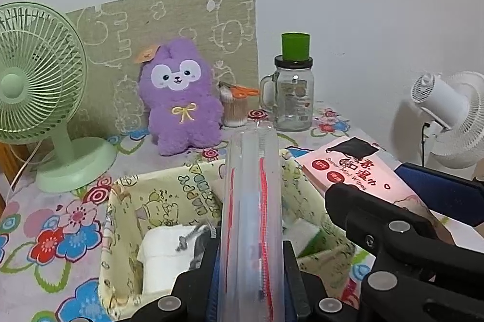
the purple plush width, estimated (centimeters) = 12.2
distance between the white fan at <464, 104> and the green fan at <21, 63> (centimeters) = 93.3
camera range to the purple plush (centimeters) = 50.1
